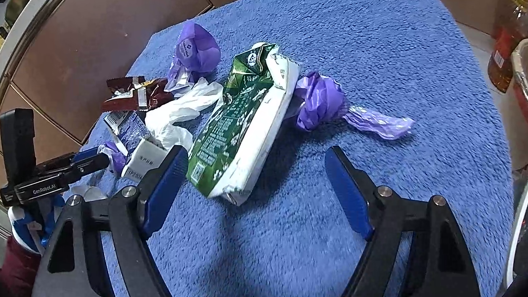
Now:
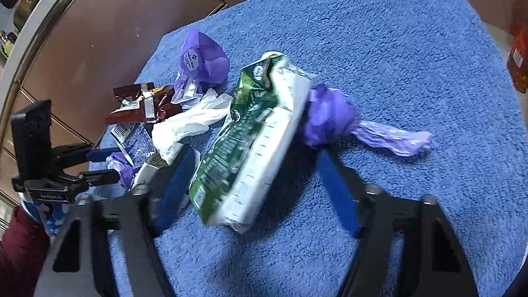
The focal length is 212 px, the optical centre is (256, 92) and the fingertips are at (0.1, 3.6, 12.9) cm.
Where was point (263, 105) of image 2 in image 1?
[256, 87]
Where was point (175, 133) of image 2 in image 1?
[169, 115]
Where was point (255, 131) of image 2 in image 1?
[252, 107]
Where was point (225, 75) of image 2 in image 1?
[214, 67]
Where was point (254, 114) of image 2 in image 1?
[248, 95]
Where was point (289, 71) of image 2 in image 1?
[281, 57]
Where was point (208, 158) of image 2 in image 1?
[203, 137]
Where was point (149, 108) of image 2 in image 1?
[142, 97]
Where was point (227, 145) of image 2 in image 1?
[223, 123]
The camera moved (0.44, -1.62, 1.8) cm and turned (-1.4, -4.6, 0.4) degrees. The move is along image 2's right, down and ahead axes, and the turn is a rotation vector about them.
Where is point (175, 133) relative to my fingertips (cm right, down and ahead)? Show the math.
Same point in image 1: (169, 115)
Lens distortion: small
With the camera's turn undone = (169, 115) rotated by (1.4, 4.6, -0.4) degrees = (189, 110)
Disparity in y = 110 − 133 = -23 px
Pixels from centre = 110 − 92 = 18 px
Depth = (focal length × move down − pixels from centre × move ahead) ÷ disparity = (212 × (-1.62) − 18 × 1.8) ÷ (-23) = (-343.44 − 32.4) ÷ (-23) = -375.84 ÷ (-23) = 16.3 cm
Right of the camera ≈ -6.7 cm
Down from the camera ≈ 3.3 cm
From the fingertips = (right, down, depth) − fingertips = (-6.7, 3.3, 16.3) − (0.1, 3.6, 12.9) = (-6.8, -0.3, 3.4) cm
Is that point where the fingertips would close? no
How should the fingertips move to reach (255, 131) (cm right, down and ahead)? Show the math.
Same point in image 1: (252, 107)
Lens distortion: small
With the camera's turn undone = (252, 107) rotated by (1.4, 4.6, -0.4) degrees = (269, 102)
Disparity in y = 102 − 131 = -29 px
Pixels from centre = 102 − 92 = 10 px
Depth = (focal length × move down − pixels from centre × move ahead) ÷ disparity = (212 × (-1.62) − 10 × 1.8) ÷ (-29) = (-343.44 − 18) ÷ (-29) = -361.44 ÷ (-29) = 12.5 cm
Right of the camera = (x − centre x) × depth ÷ focal length = (255 − 256) × 12.5 ÷ 212 = -0.1 cm
Down from the camera = (y − centre y) × depth ÷ focal length = (131 − 92) × 12.5 ÷ 212 = 2.3 cm
From the fingertips = (right, down, depth) − fingertips = (-0.1, 2.3, 12.5) − (0.1, 3.6, 12.9) = (-0.2, -1.3, -0.4) cm
Is that point where the fingertips would close? maybe
